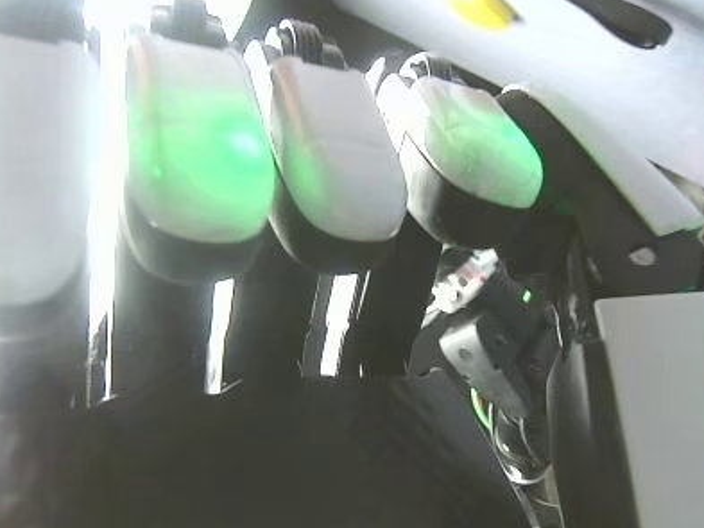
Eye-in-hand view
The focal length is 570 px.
Q1. Where along the depth axis is point (463,63), counting from the camera? Round it.
A1. ~76 centimeters.

Q2. Not the pixel distance, the real one: how far is point (667,156) from point (660,140)? Round it.
A2. ~4 centimeters.

Q3. depth of point (686,170)
Round it.
A3. ~64 centimeters.

